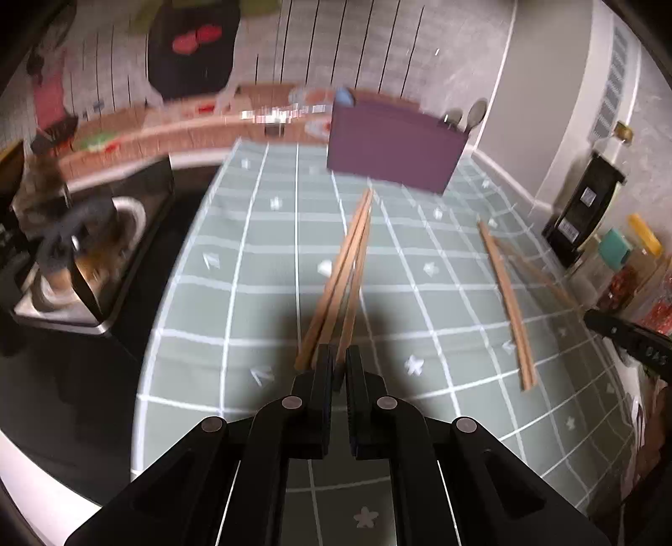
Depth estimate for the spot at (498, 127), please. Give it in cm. 35.0 cm
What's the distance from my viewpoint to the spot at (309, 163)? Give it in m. 0.356 m
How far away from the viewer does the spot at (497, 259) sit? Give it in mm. 263 mm
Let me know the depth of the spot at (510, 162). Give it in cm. 34.4 cm
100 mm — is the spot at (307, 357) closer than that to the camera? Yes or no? no
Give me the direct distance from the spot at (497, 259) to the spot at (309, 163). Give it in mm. 290 mm
